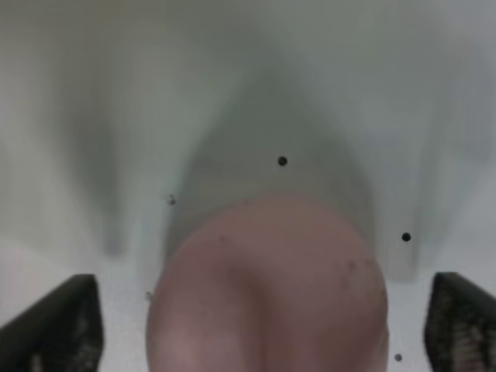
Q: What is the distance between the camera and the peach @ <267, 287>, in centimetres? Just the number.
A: 11.0
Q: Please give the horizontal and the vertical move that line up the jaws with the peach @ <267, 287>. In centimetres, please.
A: 0.2 right, 1.0 up
